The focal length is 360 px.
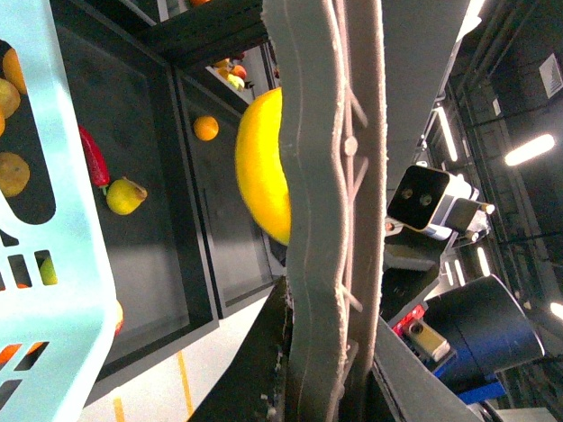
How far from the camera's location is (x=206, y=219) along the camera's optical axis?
3.120 ft

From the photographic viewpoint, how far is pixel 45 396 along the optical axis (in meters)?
0.19

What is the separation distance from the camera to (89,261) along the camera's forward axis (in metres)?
0.23

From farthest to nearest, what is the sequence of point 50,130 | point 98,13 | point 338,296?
point 98,13, point 50,130, point 338,296

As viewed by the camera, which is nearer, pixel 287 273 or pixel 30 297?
pixel 287 273

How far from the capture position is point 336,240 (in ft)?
0.21

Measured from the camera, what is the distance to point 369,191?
2.70 inches

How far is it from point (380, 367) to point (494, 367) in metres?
0.21

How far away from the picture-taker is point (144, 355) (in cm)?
65.6

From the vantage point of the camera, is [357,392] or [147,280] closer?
[357,392]

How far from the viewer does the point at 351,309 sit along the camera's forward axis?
0.224ft

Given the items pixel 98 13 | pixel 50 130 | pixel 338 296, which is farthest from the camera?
pixel 98 13

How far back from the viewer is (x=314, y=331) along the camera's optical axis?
6.5cm

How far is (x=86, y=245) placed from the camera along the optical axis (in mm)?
225

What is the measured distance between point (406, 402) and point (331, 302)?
0.86 inches

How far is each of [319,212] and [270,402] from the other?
0.03 m

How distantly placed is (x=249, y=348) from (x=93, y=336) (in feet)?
0.65

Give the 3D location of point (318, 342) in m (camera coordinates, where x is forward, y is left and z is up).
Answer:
(0.064, -0.007, -0.024)

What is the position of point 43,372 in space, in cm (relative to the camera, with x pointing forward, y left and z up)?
(19.8, 13.4, -9.1)

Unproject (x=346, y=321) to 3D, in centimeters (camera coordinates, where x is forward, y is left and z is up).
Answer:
(6.5, -1.2, -2.0)

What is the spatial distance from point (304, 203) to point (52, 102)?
197mm
